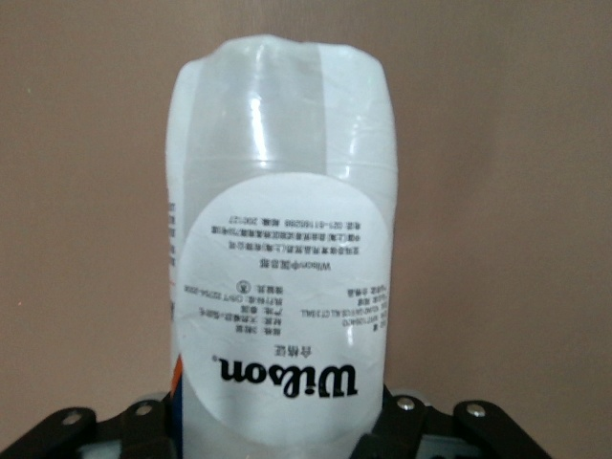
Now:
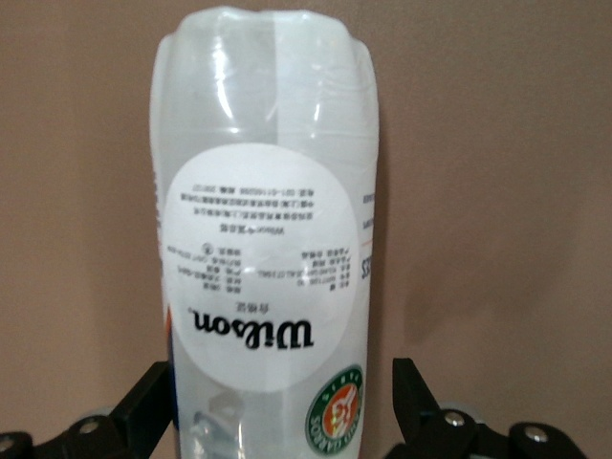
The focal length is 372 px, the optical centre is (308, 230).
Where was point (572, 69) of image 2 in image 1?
[510, 235]
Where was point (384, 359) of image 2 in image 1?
hidden
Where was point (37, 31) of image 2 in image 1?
[111, 201]
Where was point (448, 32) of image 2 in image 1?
[430, 211]
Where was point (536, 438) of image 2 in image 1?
on the gripper
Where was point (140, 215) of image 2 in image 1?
hidden
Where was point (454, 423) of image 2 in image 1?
on the gripper
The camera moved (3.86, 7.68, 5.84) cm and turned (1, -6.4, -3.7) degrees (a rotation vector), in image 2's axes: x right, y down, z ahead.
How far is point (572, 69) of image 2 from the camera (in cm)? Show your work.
In image 1: (510, 235)
Lens distortion: small
Corrected for the turn = (510, 235) rotated by (-1, 6.4, 3.7) degrees = (567, 257)
Disparity in y = 257 − 69 = 188 px
Pixels from centre = 257 − 230 = 27 px
Depth = (focal length × move down − pixels from centre × move ahead) ÷ disparity = (372 × 7.68 − 27 × 5.84) ÷ 188 = (2856.96 − 157.68) ÷ 188 = 2699.28 ÷ 188 = 14.4 cm
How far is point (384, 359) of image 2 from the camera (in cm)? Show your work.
In image 1: hidden, so can't triangulate
Estimated depth ≈ 18.0 cm
